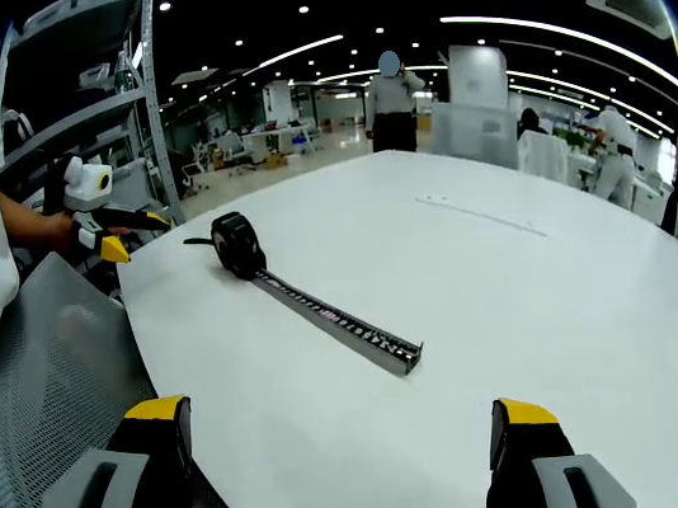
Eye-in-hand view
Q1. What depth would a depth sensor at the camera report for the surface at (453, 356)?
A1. Close to 207 mm.

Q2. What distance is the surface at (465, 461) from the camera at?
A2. Around 128 mm.

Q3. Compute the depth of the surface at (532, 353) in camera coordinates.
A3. Looks like 190 mm.

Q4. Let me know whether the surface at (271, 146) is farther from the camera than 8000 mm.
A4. no

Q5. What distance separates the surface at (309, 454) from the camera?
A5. It's about 150 mm away.

